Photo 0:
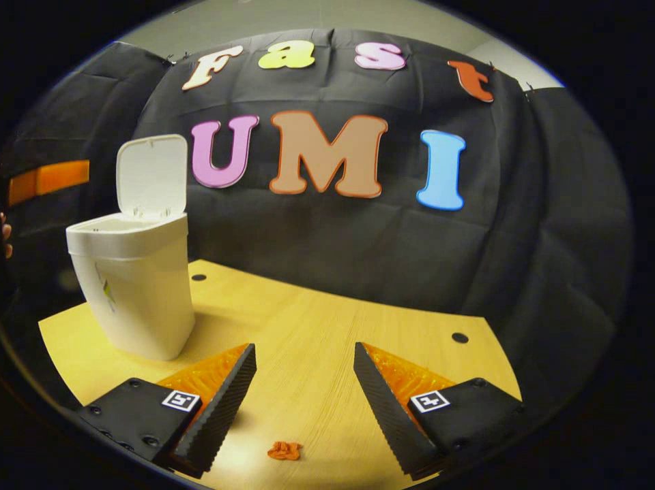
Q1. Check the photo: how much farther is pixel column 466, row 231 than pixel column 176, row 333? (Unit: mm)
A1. approximately 331 millimeters

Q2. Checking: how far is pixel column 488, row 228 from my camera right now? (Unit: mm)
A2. approximately 627 millimeters

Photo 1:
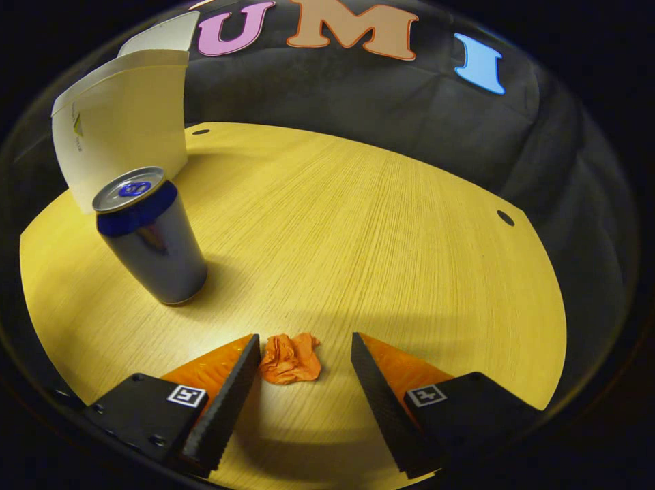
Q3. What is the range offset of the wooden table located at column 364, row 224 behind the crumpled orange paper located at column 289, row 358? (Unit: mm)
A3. approximately 148 millimeters

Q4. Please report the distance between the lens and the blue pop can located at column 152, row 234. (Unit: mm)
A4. approximately 105 millimeters

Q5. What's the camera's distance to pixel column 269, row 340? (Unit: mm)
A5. approximately 142 millimeters

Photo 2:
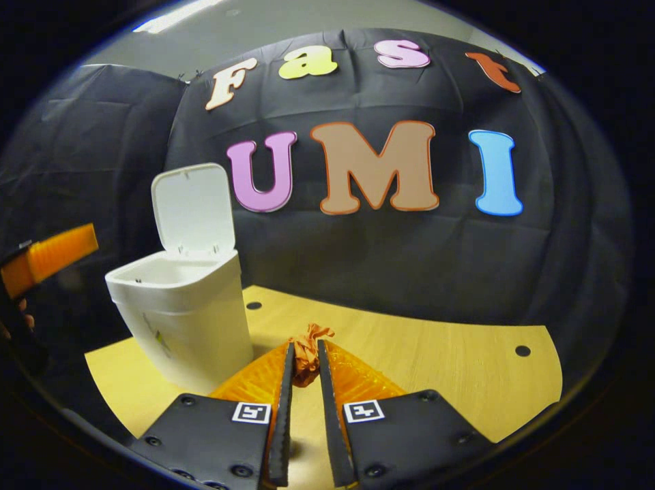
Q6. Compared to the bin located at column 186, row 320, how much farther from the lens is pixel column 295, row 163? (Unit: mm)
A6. approximately 461 millimeters

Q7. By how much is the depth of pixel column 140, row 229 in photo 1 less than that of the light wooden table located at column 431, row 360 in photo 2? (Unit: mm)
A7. 312 millimeters

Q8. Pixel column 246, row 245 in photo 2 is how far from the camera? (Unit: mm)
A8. approximately 854 millimeters

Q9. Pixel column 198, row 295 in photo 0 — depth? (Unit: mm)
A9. approximately 566 millimeters

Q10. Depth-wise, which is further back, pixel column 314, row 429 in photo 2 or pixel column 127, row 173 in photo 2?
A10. pixel column 127, row 173 in photo 2

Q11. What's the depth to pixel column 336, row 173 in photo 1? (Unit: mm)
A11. approximately 388 millimeters

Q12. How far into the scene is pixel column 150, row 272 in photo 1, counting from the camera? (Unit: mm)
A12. approximately 120 millimeters

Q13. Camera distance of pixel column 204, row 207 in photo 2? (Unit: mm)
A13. approximately 405 millimeters

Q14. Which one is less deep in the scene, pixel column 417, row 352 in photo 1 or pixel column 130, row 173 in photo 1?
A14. pixel column 130, row 173 in photo 1

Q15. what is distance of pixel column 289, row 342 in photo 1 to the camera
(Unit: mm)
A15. approximately 143 millimeters

